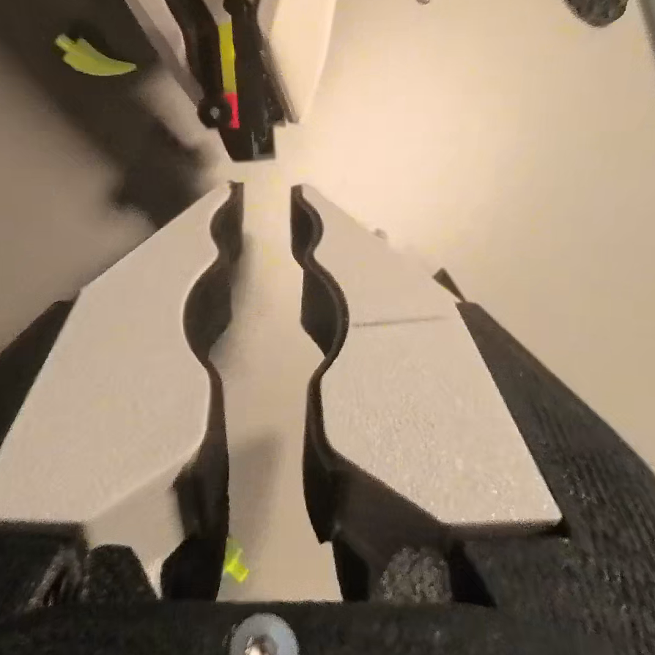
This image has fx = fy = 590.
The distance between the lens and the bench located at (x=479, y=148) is 20.0 cm.
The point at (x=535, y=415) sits 8.2 cm from the camera.
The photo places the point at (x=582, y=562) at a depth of 6.7 cm.
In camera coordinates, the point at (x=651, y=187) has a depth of 23.4 cm.
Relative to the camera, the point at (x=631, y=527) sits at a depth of 7.1 cm.
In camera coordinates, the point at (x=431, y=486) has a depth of 7.3 cm.
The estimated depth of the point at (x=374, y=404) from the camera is 8.1 cm.
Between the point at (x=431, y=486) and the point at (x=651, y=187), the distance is 21.0 cm.
